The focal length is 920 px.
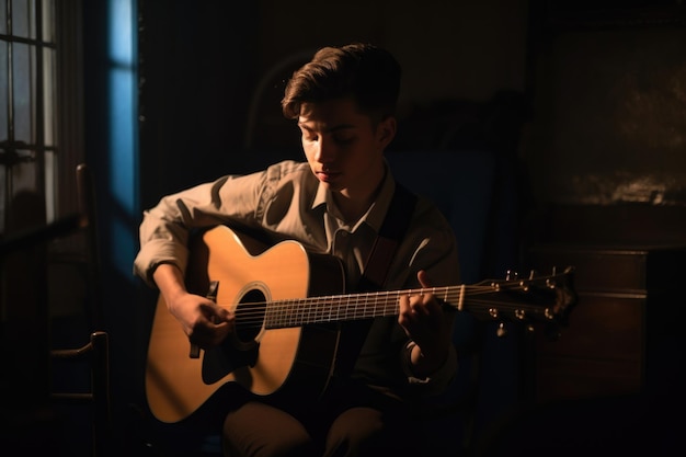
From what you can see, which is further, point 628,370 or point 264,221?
point 628,370

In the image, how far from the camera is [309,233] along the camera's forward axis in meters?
2.08

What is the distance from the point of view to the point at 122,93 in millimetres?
2609

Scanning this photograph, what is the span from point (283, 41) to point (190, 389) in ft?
5.09

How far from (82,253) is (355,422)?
3.82ft

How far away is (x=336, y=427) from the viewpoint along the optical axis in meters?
1.83

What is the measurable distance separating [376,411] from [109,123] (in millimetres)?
1248

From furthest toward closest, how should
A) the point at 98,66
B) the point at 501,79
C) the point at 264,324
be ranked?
1. the point at 501,79
2. the point at 98,66
3. the point at 264,324

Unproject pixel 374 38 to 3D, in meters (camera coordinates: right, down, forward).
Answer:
(0.11, -0.67, 3.26)

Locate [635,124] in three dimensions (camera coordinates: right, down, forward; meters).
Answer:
(0.97, -0.35, 3.07)

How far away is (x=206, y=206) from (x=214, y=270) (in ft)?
0.54

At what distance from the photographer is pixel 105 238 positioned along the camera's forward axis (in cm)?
265

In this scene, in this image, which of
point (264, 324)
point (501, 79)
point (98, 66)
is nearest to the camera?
point (264, 324)

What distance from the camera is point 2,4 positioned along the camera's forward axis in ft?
8.04

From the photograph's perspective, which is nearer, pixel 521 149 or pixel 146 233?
pixel 146 233

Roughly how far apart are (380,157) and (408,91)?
128 centimetres

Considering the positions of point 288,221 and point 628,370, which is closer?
point 288,221

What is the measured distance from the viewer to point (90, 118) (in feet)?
8.67

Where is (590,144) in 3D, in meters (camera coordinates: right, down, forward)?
(0.84, -0.29, 3.14)

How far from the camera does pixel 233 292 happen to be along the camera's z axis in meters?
2.12

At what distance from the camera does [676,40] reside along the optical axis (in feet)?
9.84

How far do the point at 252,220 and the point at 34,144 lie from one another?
0.75 metres

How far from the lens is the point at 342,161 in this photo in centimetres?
195
